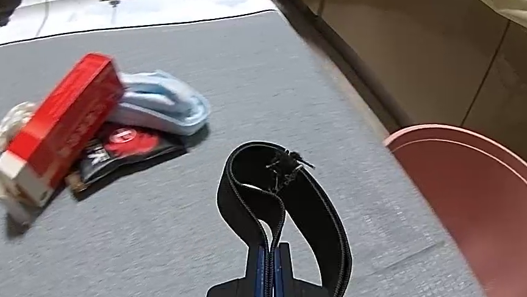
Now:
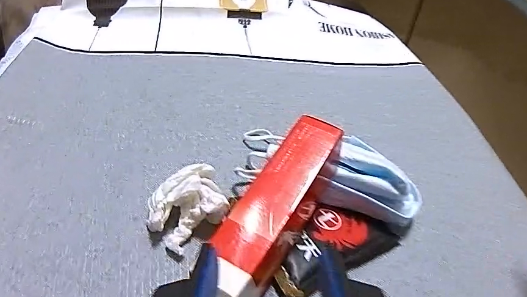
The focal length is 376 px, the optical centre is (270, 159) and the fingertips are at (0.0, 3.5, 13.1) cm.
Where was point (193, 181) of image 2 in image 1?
[18, 114]
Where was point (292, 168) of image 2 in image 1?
[68, 89]
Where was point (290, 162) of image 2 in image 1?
[68, 86]
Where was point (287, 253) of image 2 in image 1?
[77, 159]
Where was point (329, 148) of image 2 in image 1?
[97, 71]
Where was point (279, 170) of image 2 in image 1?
[60, 92]
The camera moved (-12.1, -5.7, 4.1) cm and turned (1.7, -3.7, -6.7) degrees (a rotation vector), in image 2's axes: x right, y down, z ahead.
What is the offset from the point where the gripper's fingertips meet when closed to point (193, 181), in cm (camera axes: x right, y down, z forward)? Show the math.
Match in image 1: (18, 114)
Lens distortion: too large to triangulate
Estimated depth ≈ 19.6 cm
Right of the camera = (x - centre x) × depth / focal length = (193 - 270) × 19.6 / 376 = -4.0 cm
Down from the camera = (y - centre y) × depth / focal length = (181 - 159) × 19.6 / 376 = 1.1 cm
From the fingertips = (right, down, depth) - fingertips = (-4.0, 1.1, 19.6) - (0.0, 3.5, 13.1) = (-4.0, -2.4, 6.5) cm
Between the fingers? no
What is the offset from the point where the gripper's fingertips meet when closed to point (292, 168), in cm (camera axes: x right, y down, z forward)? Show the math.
Match in image 1: (68, 89)
Lens distortion: too large to triangulate
Estimated depth ≈ 18.2 cm
Right of the camera = (x - centre x) × depth / focal length = (292 - 270) × 18.2 / 376 = 1.1 cm
Down from the camera = (y - centre y) × depth / focal length = (168 - 159) × 18.2 / 376 = 0.4 cm
From the fingertips = (right, down, depth) - fingertips = (1.1, 0.4, 18.2) - (0.0, 3.5, 13.1) = (1.1, -3.1, 5.1) cm
Between the fingers? no
